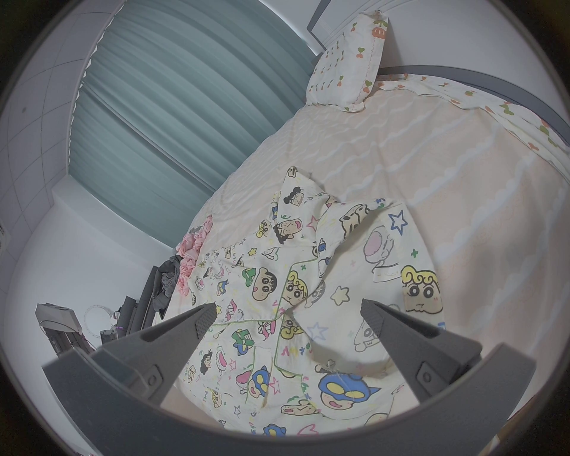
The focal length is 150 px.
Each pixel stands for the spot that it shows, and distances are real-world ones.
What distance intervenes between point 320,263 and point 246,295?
0.536ft

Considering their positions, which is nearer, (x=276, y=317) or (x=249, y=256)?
(x=276, y=317)

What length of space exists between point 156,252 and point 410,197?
10.256 feet

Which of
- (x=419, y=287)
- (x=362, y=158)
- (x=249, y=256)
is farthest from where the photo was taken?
(x=249, y=256)

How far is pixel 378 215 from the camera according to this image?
167 mm

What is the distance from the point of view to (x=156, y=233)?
2.141 meters

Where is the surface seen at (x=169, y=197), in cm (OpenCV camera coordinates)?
(-150.1, -40.2, 170.2)

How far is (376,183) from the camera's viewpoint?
211 millimetres

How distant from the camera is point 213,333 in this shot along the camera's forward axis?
27.5cm

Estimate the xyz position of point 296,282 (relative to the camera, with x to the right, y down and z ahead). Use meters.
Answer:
(0.017, 0.075, 0.207)

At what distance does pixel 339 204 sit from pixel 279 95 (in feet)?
4.781

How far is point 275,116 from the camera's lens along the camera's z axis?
120.9 centimetres

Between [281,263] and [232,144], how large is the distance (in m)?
1.497

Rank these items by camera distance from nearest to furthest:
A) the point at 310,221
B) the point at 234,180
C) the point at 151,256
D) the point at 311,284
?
the point at 311,284 → the point at 310,221 → the point at 234,180 → the point at 151,256

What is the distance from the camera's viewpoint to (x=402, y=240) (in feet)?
0.446

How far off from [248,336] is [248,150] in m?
1.550

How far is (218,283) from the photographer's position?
1.214 ft

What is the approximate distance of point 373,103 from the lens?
0.344 meters

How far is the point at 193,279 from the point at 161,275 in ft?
1.805

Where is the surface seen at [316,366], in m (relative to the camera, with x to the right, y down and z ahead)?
(0.030, 0.131, 0.113)

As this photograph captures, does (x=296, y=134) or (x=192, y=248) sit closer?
(x=296, y=134)

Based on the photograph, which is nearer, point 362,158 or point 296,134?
point 362,158

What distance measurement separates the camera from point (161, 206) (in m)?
1.788
